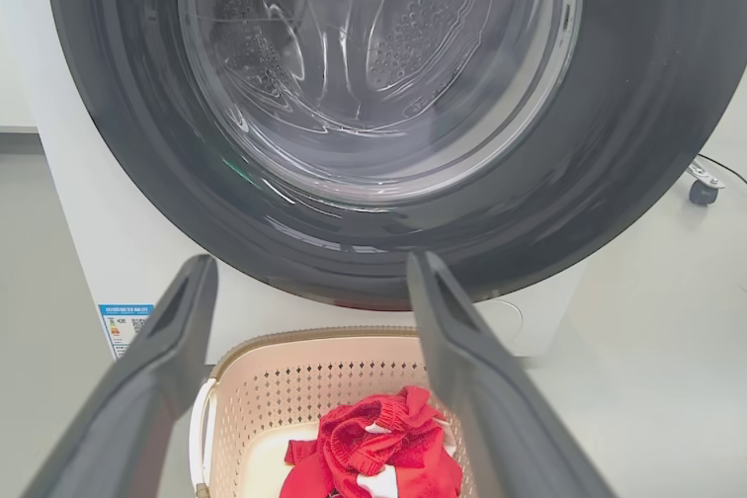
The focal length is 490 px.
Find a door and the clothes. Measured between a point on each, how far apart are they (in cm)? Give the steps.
Door: pixel (117, 83), depth ≈ 38.5 cm
Clothes: pixel (383, 469), depth ≈ 40.4 cm
Offset in the image plane ≈ 38.3 cm
Depth offset = 40.4 - 38.5 = 1.9 cm
Total distance = sqrt(offset in the image plane^2 + depth offset^2) = sqrt(38.3^2 + 1.9^2) = 38.3 cm
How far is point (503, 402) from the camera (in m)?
0.068
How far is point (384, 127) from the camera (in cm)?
46.4
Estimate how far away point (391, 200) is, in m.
0.447
